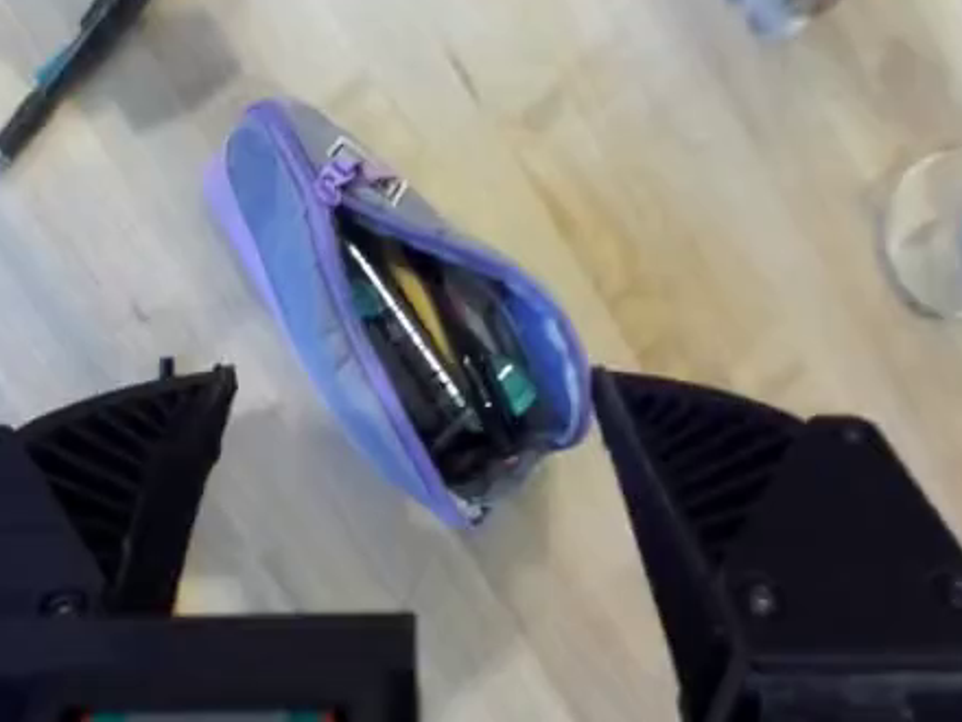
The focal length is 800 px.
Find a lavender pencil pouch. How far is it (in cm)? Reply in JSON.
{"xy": [315, 208], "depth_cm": 32.3}
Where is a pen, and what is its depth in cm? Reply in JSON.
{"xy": [116, 9], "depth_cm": 39.4}
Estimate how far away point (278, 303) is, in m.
0.388
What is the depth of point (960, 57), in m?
0.496
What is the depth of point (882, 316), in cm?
47.8
